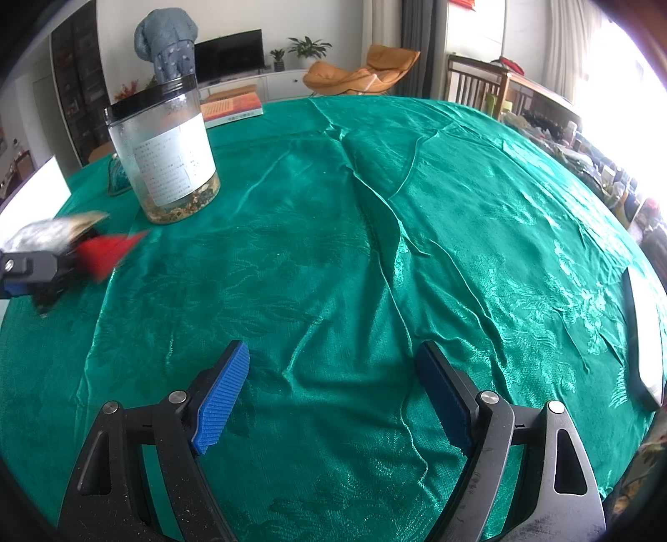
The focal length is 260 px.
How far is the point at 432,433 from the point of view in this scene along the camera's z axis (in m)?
0.092

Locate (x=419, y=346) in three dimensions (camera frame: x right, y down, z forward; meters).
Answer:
(0.044, 0.035, 0.119)

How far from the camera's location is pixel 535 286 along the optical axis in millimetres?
141

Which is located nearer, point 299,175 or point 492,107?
point 299,175

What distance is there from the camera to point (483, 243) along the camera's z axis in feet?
0.549

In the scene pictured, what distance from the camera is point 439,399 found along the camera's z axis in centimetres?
8.3

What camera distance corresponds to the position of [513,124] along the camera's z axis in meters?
0.555

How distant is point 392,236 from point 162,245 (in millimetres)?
174

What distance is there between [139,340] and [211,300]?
55 millimetres

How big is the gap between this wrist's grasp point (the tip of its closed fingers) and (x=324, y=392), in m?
0.027

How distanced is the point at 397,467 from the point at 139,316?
0.550ft

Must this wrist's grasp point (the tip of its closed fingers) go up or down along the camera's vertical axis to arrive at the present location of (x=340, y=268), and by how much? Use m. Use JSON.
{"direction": "up", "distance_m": 0.041}

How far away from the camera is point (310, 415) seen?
10.0 cm

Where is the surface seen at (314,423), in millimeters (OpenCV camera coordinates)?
(-7, 63, 98)

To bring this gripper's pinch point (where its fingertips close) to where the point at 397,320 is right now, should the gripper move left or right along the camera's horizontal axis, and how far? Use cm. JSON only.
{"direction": "right", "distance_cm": 3.3}

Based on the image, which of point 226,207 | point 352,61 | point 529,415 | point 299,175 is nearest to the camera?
point 529,415

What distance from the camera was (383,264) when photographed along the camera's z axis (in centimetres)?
15.3

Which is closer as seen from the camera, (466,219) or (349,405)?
(349,405)

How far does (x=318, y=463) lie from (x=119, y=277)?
19.1 cm

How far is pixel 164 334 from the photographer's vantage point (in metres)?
0.125

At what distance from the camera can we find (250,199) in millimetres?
204

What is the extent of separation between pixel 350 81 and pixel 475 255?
1745 mm

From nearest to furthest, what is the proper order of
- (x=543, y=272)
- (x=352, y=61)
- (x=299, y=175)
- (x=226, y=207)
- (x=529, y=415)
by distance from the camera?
(x=529, y=415)
(x=543, y=272)
(x=226, y=207)
(x=299, y=175)
(x=352, y=61)

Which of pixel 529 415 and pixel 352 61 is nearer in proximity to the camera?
pixel 529 415

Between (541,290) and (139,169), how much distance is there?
12.38 inches

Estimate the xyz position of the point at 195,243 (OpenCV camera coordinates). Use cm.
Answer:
(-10.0, -2.4, 17.2)

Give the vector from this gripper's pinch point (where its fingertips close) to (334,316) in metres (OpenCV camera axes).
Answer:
(0.001, -0.016, 0.004)
